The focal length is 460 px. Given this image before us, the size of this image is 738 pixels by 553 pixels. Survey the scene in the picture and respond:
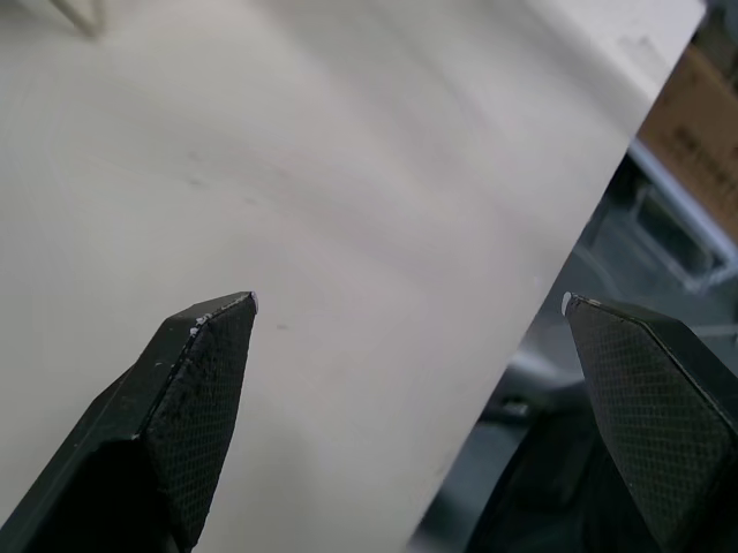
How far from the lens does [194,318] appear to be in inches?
2.93

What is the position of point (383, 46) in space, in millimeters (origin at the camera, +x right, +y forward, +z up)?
(7, 243, 123)

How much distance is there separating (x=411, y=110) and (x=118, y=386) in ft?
0.667

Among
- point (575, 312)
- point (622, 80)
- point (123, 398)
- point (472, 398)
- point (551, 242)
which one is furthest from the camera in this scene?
point (622, 80)

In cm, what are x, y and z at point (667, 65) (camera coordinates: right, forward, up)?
(28.8, 43.6, 20.4)

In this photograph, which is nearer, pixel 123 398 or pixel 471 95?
pixel 123 398

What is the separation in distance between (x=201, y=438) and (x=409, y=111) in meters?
0.199

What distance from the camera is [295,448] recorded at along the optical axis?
0.123 meters

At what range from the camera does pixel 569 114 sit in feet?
1.005

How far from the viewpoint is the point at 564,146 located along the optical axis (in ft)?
0.935

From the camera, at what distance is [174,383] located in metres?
0.063

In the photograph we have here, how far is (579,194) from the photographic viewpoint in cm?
27.0

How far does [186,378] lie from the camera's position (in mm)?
66

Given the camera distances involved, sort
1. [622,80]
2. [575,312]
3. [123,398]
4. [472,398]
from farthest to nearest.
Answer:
[622,80] > [472,398] > [575,312] > [123,398]

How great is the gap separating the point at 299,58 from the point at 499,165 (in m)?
0.116

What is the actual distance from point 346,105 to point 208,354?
166 millimetres

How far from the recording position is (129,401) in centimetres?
6.0

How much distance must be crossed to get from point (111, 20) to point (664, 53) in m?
0.494

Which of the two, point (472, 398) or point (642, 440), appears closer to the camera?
point (642, 440)

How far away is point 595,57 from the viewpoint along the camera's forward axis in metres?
0.367

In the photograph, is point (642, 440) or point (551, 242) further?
point (551, 242)

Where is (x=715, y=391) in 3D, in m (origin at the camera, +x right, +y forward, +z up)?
(0.046, 0.060, -0.016)

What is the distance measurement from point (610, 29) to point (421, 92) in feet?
0.930
